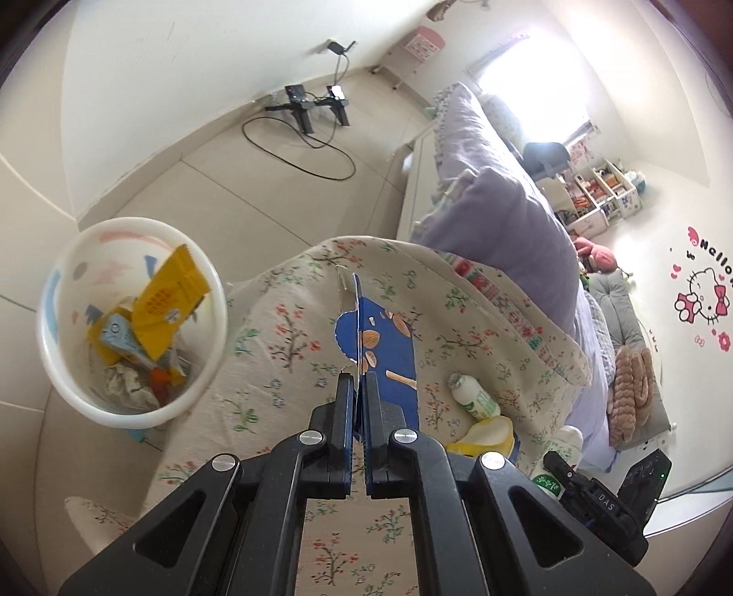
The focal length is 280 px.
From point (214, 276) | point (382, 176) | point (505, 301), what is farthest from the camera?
point (382, 176)

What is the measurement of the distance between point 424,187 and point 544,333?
801mm

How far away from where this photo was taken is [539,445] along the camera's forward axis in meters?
0.411

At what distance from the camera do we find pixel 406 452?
0.236 ft

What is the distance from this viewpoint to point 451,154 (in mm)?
658

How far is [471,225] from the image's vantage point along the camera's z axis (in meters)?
0.320

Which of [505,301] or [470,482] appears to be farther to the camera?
[505,301]

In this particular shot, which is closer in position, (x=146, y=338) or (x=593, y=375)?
(x=146, y=338)

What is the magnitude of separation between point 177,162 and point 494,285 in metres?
0.818

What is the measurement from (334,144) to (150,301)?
1080 millimetres

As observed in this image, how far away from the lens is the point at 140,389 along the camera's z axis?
0.843 ft

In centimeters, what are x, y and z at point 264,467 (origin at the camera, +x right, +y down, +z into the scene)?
(-2.7, 4.6, 6.9)

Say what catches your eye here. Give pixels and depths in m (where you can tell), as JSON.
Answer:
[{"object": "flattened blue snack box", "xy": [390, 349], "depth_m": 0.143}, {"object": "cable", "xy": [334, 129]}, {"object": "purple pillow", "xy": [504, 220], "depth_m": 0.300}, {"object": "floral blanket", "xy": [284, 349], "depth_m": 0.250}, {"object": "white trash bin", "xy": [133, 321], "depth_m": 0.241}]

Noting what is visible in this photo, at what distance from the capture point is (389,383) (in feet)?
0.428

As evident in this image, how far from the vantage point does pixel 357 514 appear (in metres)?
0.226

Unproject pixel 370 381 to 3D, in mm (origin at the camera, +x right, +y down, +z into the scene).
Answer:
(5, 29, 111)

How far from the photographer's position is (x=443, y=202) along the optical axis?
0.353m

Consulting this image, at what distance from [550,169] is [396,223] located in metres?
1.769
